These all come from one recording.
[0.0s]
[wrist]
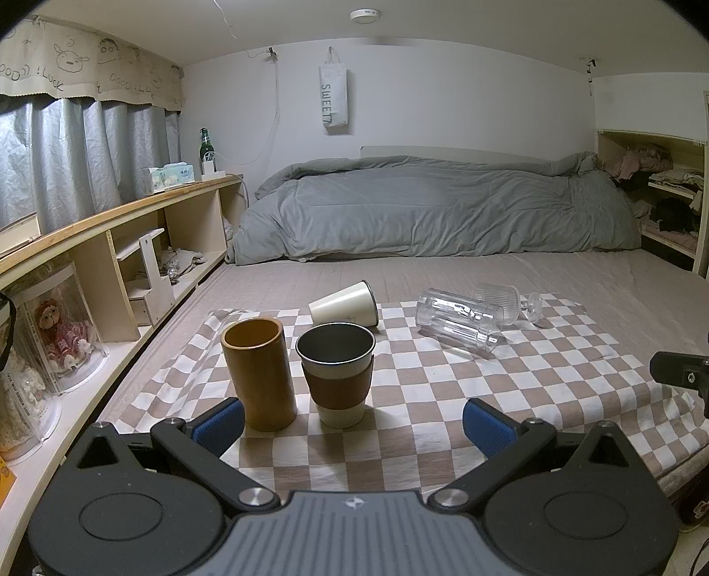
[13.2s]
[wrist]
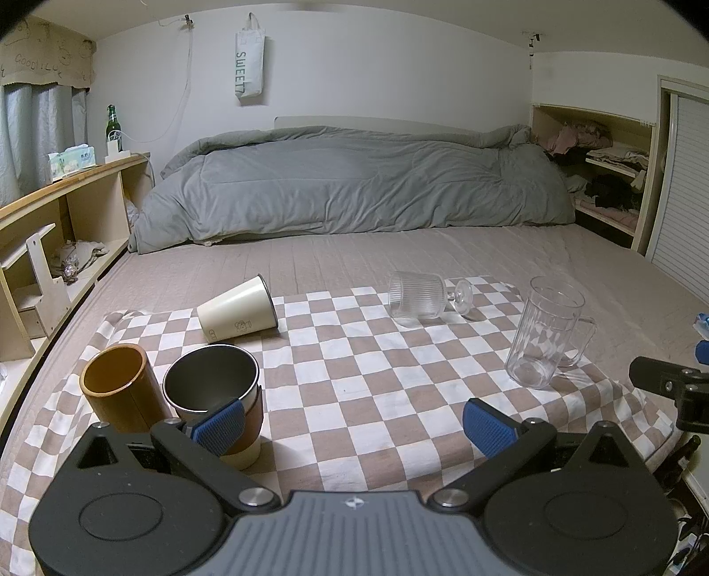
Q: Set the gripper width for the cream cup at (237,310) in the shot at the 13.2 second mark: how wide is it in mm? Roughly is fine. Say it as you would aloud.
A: Sixty-eight millimetres.
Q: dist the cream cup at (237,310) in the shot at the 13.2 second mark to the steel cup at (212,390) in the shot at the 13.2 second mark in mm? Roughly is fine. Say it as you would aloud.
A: One hundred seventy-three millimetres.
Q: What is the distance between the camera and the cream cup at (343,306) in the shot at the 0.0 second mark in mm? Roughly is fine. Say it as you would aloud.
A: Five hundred fifty millimetres.
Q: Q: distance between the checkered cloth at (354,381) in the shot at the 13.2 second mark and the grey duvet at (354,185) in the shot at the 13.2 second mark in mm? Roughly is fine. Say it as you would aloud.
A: Eight hundred ninety-one millimetres.
